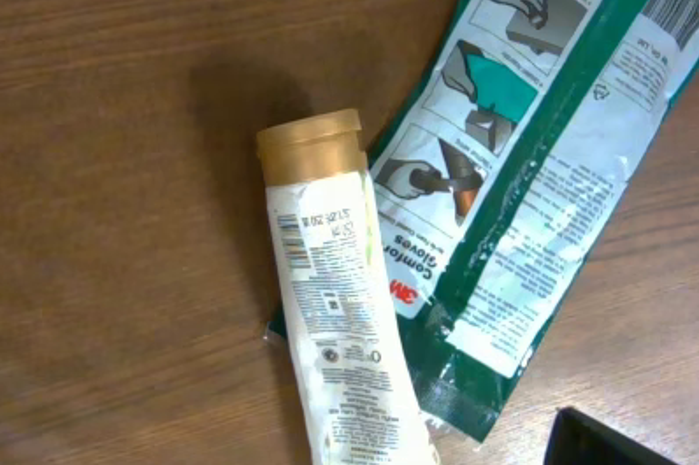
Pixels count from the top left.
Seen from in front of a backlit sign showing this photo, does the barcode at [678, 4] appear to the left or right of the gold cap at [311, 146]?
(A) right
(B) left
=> A
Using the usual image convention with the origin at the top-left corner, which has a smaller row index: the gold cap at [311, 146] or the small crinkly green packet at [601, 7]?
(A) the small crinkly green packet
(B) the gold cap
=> A
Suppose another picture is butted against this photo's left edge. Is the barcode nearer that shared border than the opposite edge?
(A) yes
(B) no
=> B
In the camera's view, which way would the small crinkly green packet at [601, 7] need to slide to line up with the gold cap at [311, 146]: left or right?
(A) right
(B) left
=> B
